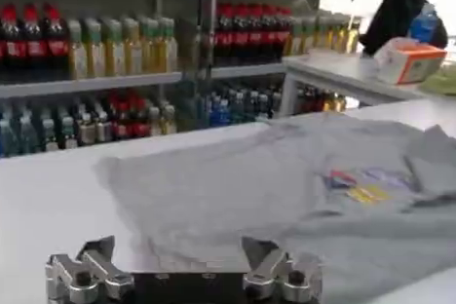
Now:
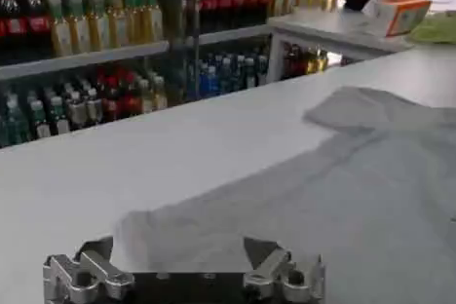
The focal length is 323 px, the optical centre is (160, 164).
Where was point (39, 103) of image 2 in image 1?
[51, 122]
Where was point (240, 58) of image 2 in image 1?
[253, 94]
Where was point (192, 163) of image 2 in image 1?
[161, 192]
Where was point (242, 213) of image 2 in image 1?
[194, 249]
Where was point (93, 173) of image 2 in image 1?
[61, 193]
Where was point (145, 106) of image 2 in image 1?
[154, 132]
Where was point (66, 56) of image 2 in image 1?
[81, 79]
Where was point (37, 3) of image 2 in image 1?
[58, 28]
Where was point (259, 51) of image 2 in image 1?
[275, 88]
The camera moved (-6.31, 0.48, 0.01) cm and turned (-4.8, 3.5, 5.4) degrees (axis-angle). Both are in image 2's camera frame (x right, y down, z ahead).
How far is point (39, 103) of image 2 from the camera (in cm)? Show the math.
Same point in image 1: (51, 122)
Lens distortion: small
Corrected for the turn = (51, 122) rotated by (4.8, -3.5, -5.4) degrees = (22, 105)
Disparity in x = 22 − 39 = -17 px
Pixels from centre = 22 − 160 = -138 px
Depth = (focal length × move right − pixels from centre × move ahead) / disparity = (323 × (-6.31) − (-138) × 0.01) / (-17) = (-2038.13 − (-1.38)) / (-17) = -2036.75 / (-17) = 119.8 cm
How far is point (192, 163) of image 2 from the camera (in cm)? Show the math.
Same point in image 1: (161, 192)
Lens distortion: small
Corrected for the turn = (161, 192) rotated by (4.8, -3.5, -5.4) degrees = (143, 166)
Disparity in x = 143 − 192 = -49 px
Pixels from centre = 143 − 160 = -17 px
Depth = (focal length × move right − pixels from centre × move ahead) / disparity = (323 × (-6.31) − (-17) × 0.01) / (-49) = (-2038.13 − (-0.17)) / (-49) = -2037.96 / (-49) = 41.6 cm
